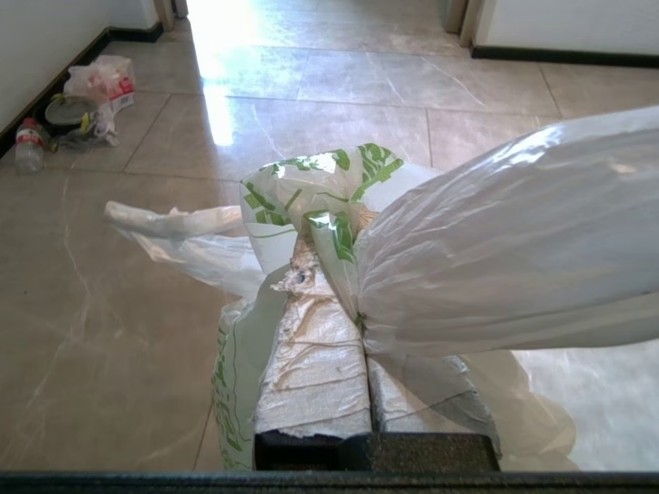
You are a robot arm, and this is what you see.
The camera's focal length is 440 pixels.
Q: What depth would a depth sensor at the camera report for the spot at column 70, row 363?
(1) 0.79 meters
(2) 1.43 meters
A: 1
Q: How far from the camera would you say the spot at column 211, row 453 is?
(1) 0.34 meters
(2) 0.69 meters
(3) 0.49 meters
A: 2
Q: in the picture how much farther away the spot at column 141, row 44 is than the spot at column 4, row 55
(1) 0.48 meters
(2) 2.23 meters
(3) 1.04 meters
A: 1
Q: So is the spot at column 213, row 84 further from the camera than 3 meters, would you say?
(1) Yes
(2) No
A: 2
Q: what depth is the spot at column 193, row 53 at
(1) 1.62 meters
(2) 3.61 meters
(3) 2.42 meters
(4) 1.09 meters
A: 1
